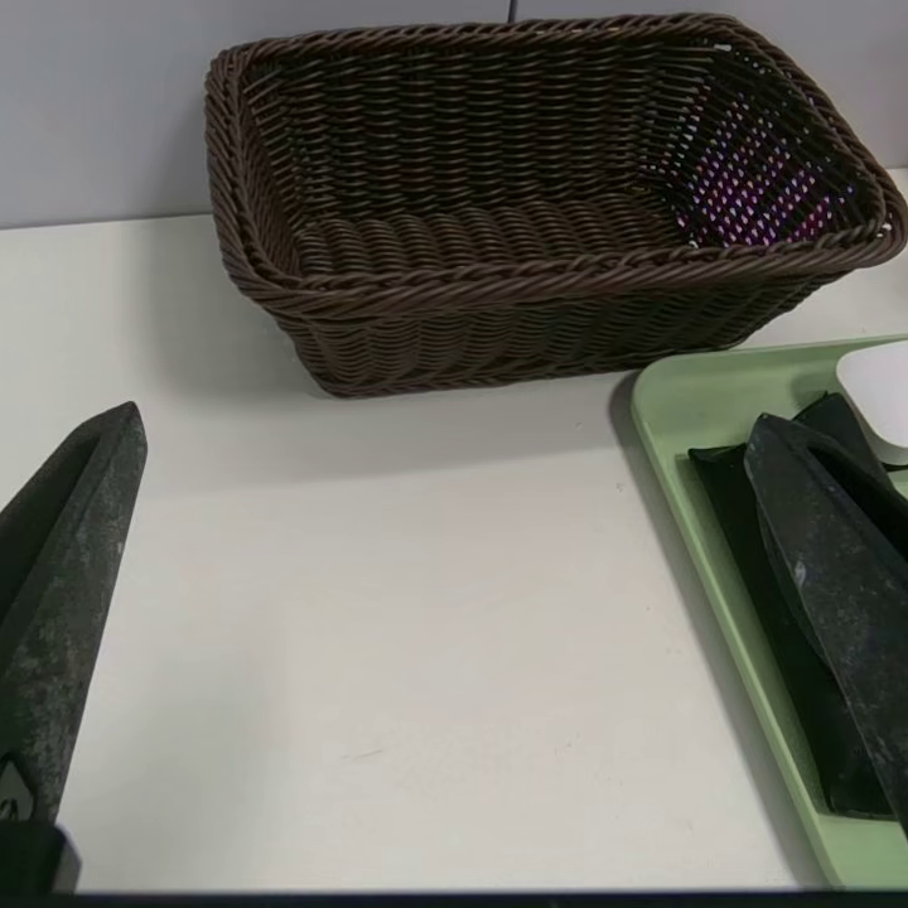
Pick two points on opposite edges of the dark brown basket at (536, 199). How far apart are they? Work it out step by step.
Real span ≈ 29.7 cm
Edges: (217, 225), (878, 166)
Span in pixels = √((878 − 217)² + (225 − 166)²) = 664 px
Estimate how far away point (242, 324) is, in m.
0.442
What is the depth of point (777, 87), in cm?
41.3
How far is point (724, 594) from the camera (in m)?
0.335
